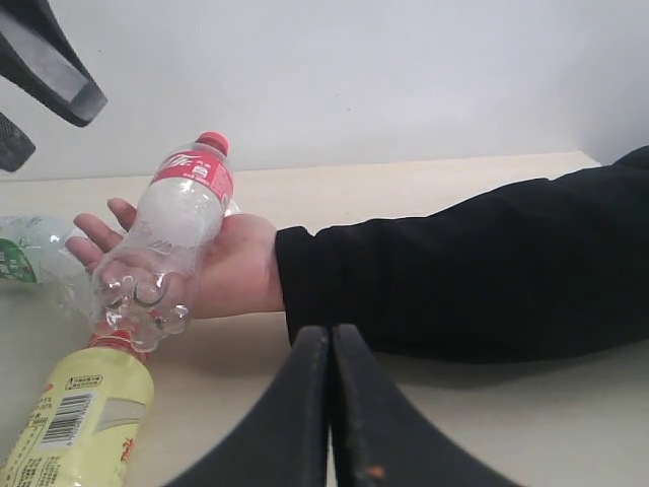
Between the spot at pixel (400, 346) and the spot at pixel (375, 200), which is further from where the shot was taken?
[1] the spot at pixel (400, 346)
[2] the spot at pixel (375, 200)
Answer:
[2]
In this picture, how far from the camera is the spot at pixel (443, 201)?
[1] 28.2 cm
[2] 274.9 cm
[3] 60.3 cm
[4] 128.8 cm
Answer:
[3]
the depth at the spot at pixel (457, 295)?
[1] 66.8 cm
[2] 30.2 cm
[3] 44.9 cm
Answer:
[2]
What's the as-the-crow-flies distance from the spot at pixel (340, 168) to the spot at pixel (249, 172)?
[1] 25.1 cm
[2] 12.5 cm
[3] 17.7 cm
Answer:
[2]
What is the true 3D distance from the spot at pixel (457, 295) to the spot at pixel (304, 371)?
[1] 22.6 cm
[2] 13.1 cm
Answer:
[1]
